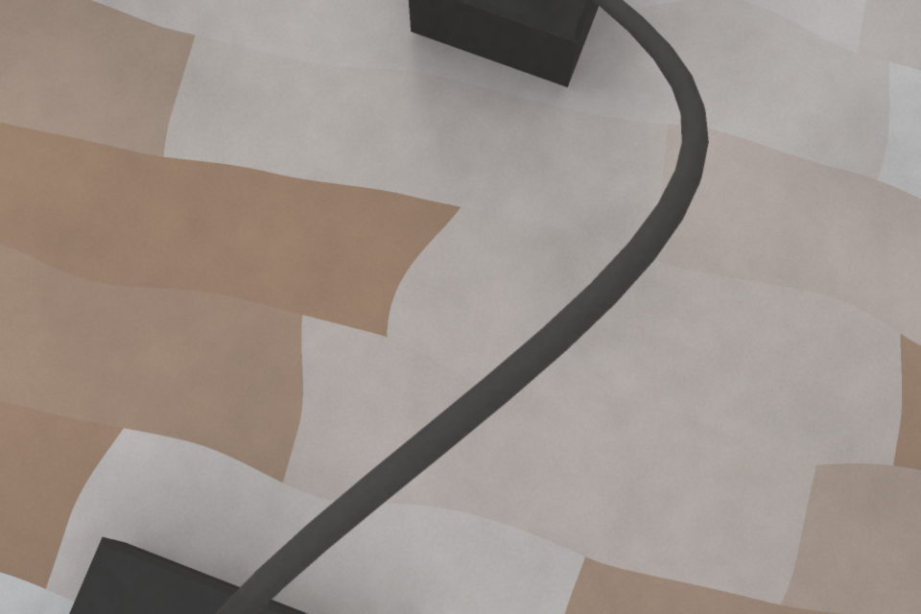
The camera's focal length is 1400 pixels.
What's the z-distance of the surface at (441, 21) from the camera? Roughly is fine.
=> Roughly 0.46 meters from the viewpoint.
The surface at (474, 32) is how far from the camera? Roughly is fine.
=> It's roughly 0.46 meters from the lens.
Distance from the surface at (474, 32) to the surface at (441, 21)? Roughly is fine.
=> approx 0.01 meters
Tell me: the surface at (110, 560) or the surface at (648, 2), which is nearer the camera?
=> Looks like the surface at (110, 560).
For the log: distance between the surface at (577, 577) and the surface at (648, 2)? Roughly is fine.
=> Best guess: 0.20 meters.
Determine the distance from the surface at (110, 560) to the surface at (550, 309). Roughly is fine.
=> Around 0.16 meters, point to point.
How far off is the surface at (81, 494) from whoever took this picture? Roughly is fine.
=> 0.45 meters, roughly.
